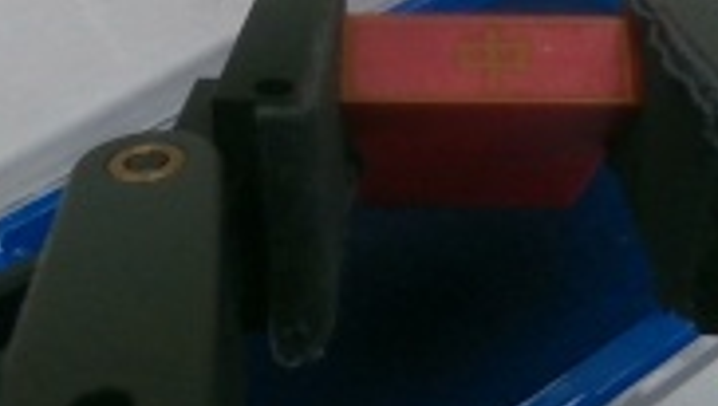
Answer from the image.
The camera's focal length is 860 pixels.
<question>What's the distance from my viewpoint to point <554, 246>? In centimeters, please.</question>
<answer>I'd estimate 15.3 centimeters.</answer>
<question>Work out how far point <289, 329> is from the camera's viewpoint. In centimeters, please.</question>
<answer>Estimated at 9.1 centimeters.</answer>
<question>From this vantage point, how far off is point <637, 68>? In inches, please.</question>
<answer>4.0 inches.</answer>
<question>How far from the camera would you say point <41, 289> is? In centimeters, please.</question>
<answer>6.5 centimeters.</answer>
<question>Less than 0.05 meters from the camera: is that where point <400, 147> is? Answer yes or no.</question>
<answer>No</answer>
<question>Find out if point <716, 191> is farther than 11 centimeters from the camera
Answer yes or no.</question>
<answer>No</answer>
